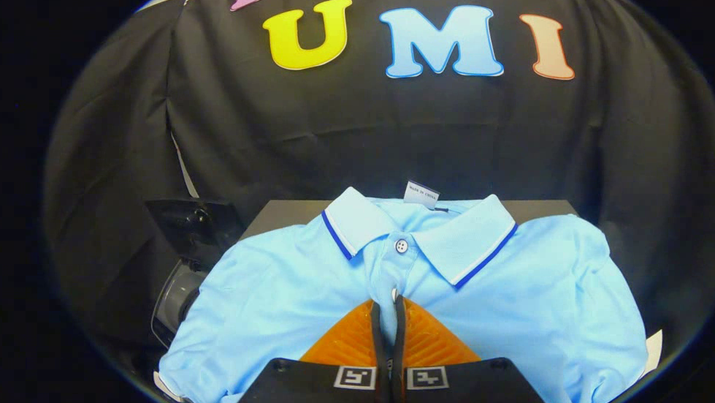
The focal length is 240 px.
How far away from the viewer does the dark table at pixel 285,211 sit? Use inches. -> Somewhere near 11.8 inches.
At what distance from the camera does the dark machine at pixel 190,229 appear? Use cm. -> Roughly 41.2 centimeters.
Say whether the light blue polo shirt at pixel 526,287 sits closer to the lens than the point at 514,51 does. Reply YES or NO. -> YES
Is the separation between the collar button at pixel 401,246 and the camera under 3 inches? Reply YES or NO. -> NO
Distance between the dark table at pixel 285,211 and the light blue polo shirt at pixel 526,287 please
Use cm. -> 27.7 centimeters
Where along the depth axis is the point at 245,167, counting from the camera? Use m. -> It's about 0.871 meters away.
